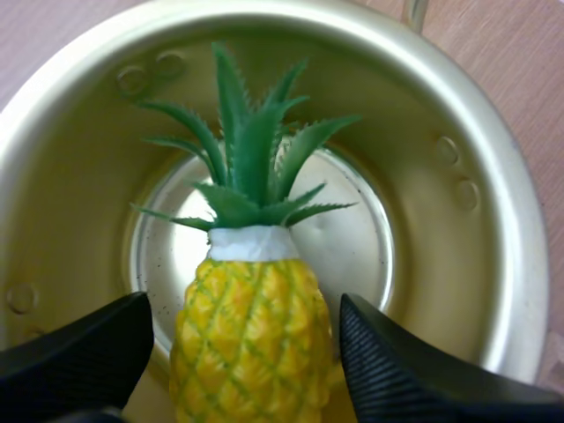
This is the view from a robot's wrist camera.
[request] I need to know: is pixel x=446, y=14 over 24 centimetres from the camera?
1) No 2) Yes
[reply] 1) No
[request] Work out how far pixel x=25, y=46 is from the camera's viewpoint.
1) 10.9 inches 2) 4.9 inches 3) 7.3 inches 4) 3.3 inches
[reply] 3) 7.3 inches
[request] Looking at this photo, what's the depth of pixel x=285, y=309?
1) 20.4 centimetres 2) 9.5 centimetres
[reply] 2) 9.5 centimetres
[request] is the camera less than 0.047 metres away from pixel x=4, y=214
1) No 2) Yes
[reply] 1) No
